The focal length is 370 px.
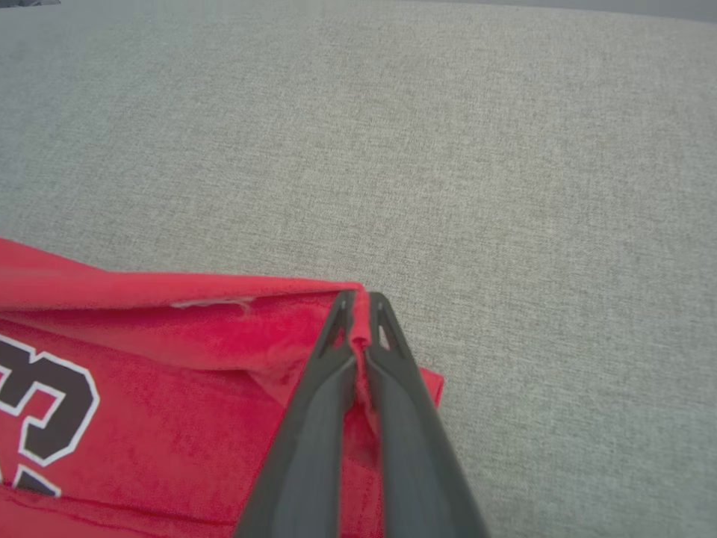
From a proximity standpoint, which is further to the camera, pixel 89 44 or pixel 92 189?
pixel 89 44

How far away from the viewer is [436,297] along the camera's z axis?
16.9 centimetres

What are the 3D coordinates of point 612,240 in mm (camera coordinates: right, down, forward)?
(120, -13, 175)

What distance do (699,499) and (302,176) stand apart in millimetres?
219

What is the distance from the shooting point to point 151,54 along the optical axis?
10.54 inches

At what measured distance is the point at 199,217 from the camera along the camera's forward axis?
0.639 feet

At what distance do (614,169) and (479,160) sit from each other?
0.228 ft

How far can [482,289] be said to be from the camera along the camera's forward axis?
16.9 cm

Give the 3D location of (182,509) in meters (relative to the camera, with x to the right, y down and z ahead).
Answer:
(-0.067, 0.092, 0.136)

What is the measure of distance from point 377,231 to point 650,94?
189 mm

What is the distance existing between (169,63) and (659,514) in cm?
37.0

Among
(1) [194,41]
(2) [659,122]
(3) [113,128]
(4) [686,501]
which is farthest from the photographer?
(1) [194,41]

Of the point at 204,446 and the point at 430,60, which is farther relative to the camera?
the point at 430,60

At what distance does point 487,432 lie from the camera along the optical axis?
0.145 meters

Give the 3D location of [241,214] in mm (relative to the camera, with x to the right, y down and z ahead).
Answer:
(-62, -29, 193)

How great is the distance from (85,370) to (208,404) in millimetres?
62

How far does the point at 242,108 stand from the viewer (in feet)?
0.752

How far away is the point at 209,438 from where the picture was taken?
5.72 inches

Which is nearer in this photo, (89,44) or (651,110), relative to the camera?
(651,110)

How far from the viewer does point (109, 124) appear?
234mm

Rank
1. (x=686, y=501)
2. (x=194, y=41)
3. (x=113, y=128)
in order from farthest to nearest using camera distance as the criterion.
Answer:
(x=194, y=41)
(x=113, y=128)
(x=686, y=501)

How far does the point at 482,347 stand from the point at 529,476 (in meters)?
0.050

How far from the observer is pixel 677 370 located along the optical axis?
0.491ft
